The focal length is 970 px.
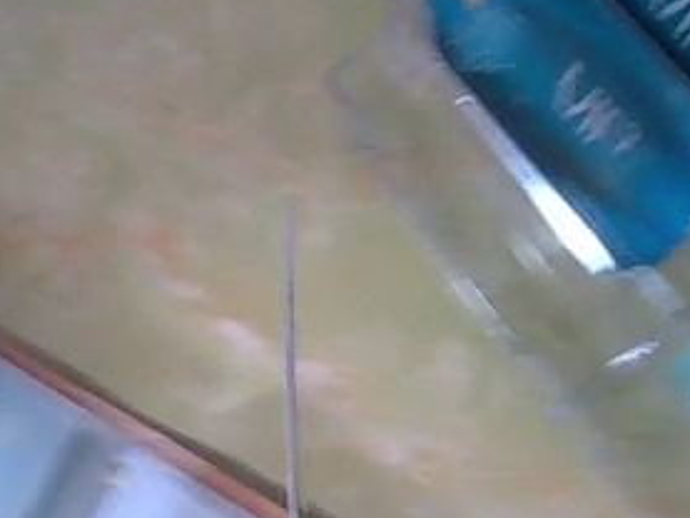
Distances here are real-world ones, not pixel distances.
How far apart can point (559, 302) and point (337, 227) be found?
0.063 m

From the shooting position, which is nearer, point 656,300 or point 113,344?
point 656,300

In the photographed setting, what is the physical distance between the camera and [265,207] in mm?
276

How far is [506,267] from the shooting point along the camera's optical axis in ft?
0.849

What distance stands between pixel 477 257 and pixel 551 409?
0.144 feet

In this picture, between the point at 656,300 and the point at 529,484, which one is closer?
the point at 656,300

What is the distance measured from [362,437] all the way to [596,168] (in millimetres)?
93

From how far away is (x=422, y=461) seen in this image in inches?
9.95

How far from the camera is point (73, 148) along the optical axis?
0.292 meters

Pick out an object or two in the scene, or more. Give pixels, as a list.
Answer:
- single card (292, 414)

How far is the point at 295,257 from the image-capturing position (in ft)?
0.890

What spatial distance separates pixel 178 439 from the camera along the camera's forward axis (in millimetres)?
267

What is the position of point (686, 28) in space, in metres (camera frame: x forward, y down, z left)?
(0.190, -0.044, -0.065)

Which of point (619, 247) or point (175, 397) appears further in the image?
point (175, 397)

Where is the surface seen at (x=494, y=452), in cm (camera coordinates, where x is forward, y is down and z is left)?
(25.0, 5.0, -3.8)

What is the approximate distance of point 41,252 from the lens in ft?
0.942

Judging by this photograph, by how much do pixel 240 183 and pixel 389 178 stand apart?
0.043m

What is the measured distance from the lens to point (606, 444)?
0.245 meters
